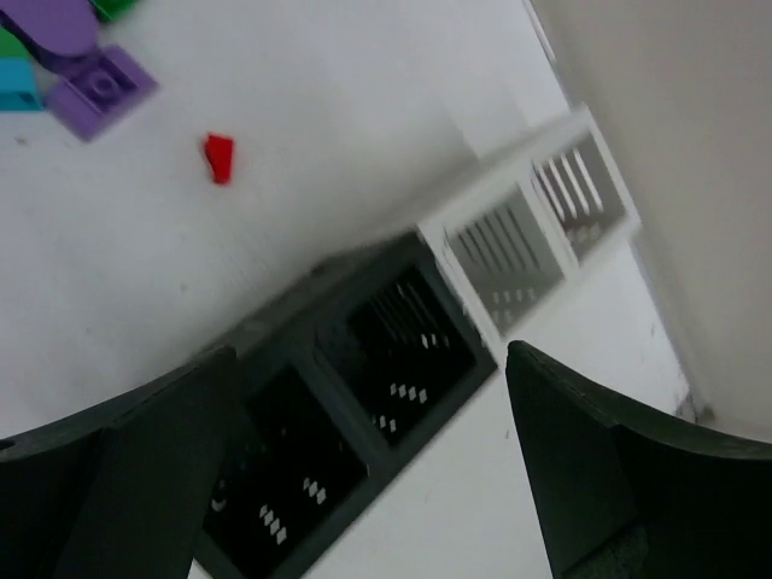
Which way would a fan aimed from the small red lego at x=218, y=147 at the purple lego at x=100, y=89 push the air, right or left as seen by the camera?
left

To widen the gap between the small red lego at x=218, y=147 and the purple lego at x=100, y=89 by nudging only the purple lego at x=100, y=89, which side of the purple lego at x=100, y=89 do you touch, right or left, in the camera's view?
right

